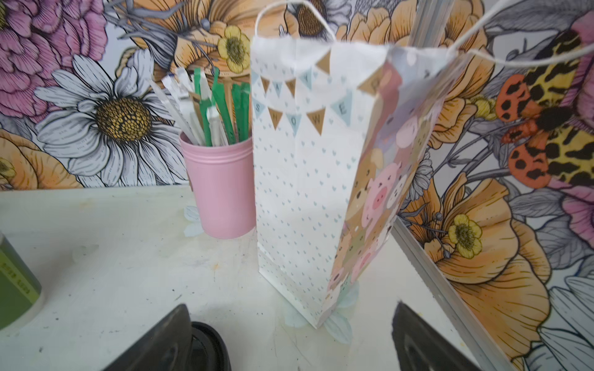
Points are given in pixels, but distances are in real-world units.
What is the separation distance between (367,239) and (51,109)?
0.584 meters

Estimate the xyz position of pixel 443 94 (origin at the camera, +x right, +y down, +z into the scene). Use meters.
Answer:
(0.135, -0.085, 0.185)

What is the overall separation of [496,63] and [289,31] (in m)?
0.314

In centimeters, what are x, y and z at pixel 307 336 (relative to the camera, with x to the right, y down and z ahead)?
(2.0, 15.7, 24.9)

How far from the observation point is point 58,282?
0.928 ft

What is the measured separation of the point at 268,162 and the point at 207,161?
0.118 m

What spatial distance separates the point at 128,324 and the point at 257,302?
153 mm

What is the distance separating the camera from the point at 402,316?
0.084 metres

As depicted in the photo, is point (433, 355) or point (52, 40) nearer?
point (433, 355)

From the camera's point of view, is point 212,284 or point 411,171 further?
point 212,284

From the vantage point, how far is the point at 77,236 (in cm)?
34.4

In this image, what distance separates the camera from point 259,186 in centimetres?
22.4

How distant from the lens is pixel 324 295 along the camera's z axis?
0.693 ft

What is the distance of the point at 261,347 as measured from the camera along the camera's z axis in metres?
0.237

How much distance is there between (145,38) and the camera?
349 millimetres

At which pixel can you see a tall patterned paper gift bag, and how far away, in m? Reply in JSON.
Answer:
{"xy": [305, 192], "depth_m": 0.176}

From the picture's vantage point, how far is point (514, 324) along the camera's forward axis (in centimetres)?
27.3

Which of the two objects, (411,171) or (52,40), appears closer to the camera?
(411,171)
